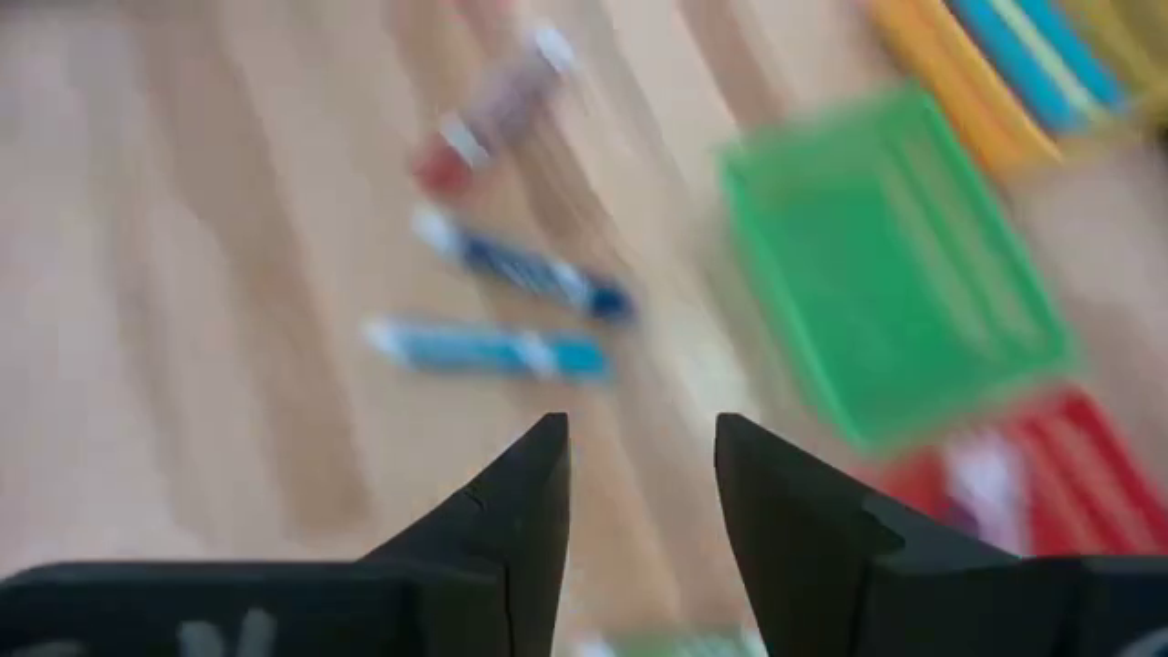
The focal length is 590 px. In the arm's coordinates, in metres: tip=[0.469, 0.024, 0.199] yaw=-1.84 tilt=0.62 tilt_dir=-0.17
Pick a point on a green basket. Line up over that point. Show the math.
Green basket: pixel (915, 320)
Spot straight below the gripper: (631, 467)
Error right in the image: about 0.149 m
Error up in the image: about 0.075 m
Image right, in the arm's axes = (cos(yaw), sin(yaw)) = (cos(-1.84), sin(-1.84)) = (-0.266, -0.964)
Image up, in the arm's axes = (-sin(yaw), cos(yaw)) = (0.964, -0.266)
Move = error right * image right + error up * image up = 0.149 * (-0.266, -0.964) + 0.075 * (0.964, -0.266) = (0.033, -0.164) m
New position = tip + move = (0.469, 0.024) + (0.033, -0.164) = (0.502, -0.140) m
Length of the move = sqrt(0.033^2 + (-0.164)^2) = 0.167 m
Lined up before moving (within 0.02 m)? 0.167 >= 0.02, so no
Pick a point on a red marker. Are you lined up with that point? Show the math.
Red marker: pixel (484, 126)
Spot straight below the gripper: (631, 467)
Error right in the image: about -0.081 m
Error up in the image: about 0.189 m
Image right, in the arm's axes = (cos(yaw), sin(yaw)) = (cos(-1.84), sin(-1.84)) = (-0.266, -0.964)
Image up, in the arm's axes = (-sin(yaw), cos(yaw)) = (0.964, -0.266)
Move = error right * image right + error up * image up = -0.081 * (-0.266, -0.964) + 0.189 * (0.964, -0.266) = (0.204, 0.028) m
New position = tip + move = (0.469, 0.024) + (0.204, 0.028) = (0.673, 0.052) m
Length of the move = sqrt(0.204^2 + 0.028^2) = 0.206 m
Lined up (within 0.02 m)? 0.206 >= 0.02, so no
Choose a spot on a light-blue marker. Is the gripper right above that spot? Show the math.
Light-blue marker: pixel (424, 345)
Spot straight below the gripper: (631, 467)
Error right in the image: about -0.106 m
Error up in the image: about 0.060 m
Image right, in the arm's axes = (cos(yaw), sin(yaw)) = (cos(-1.84), sin(-1.84)) = (-0.266, -0.964)
Image up, in the arm's axes = (-sin(yaw), cos(yaw)) = (0.964, -0.266)
Move = error right * image right + error up * image up = -0.106 * (-0.266, -0.964) + 0.060 * (0.964, -0.266) = (0.086, 0.086) m
New position = tip + move = (0.469, 0.024) + (0.086, 0.086) = (0.555, 0.110) m
Length of the move = sqrt(0.086^2 + 0.086^2) = 0.122 m
Lined up (within 0.02 m)? 0.122 >= 0.02, so no
